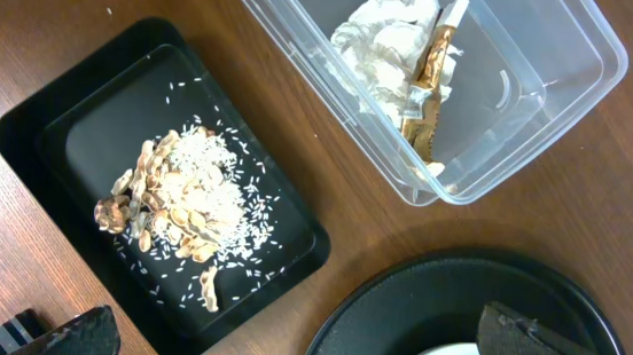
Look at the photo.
Query: Which vertical edge of the picture, right or left, is furthest from the shallow black rectangular tray at <72, 134>?
Result: Right.
Query: To push the shallow black rectangular tray at <72, 134> aside, should the gripper travel along the right or left part of the frame?
Result: Left.
